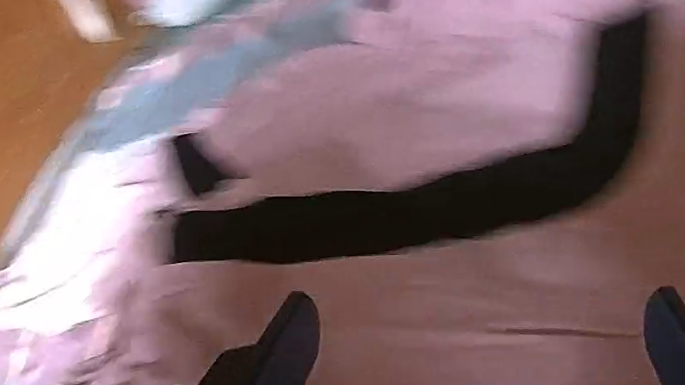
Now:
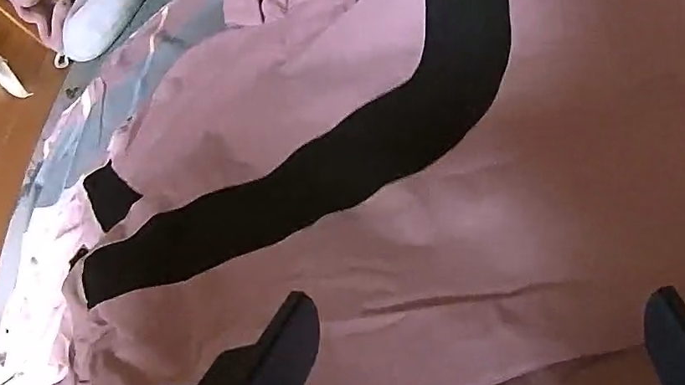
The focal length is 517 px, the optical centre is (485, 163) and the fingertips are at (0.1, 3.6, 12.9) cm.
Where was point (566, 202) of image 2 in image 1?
[666, 273]
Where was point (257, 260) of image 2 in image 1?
[372, 264]
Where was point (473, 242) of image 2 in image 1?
[581, 291]
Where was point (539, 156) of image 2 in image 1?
[646, 232]
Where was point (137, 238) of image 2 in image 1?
[242, 213]
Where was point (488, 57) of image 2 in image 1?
[617, 138]
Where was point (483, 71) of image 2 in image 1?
[611, 149]
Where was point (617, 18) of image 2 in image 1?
out of view
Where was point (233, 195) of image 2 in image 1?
[356, 199]
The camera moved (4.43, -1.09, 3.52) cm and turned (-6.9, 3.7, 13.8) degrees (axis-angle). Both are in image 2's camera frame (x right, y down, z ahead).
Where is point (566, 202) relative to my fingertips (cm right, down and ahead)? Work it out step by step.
Same point in image 1: (666, 273)
Lens distortion: too large to triangulate
Depth by eye ≈ 18.0 cm
Right of the camera = (x - centre x) · depth / focal length = (566 - 485) · 18.0 / 517 = 2.8 cm
Down from the camera = (y - centre y) · depth / focal length = (202 - 163) · 18.0 / 517 = 1.4 cm
From the fingertips = (right, down, depth) - fingertips = (2.8, 1.4, 18.0) - (0.1, 3.6, 12.9) = (2.7, -2.2, 5.1) cm
Between the fingers? no
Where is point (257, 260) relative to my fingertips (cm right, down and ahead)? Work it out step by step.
Same point in image 1: (372, 264)
Lens distortion: too large to triangulate
Depth by eye ≈ 23.1 cm
Right of the camera ≈ -11.1 cm
Down from the camera ≈ 4.7 cm
From the fingertips = (right, down, depth) - fingertips = (-11.1, 4.7, 23.1) - (0.1, 3.6, 12.9) = (-11.2, 1.1, 10.2) cm
Between the fingers? no
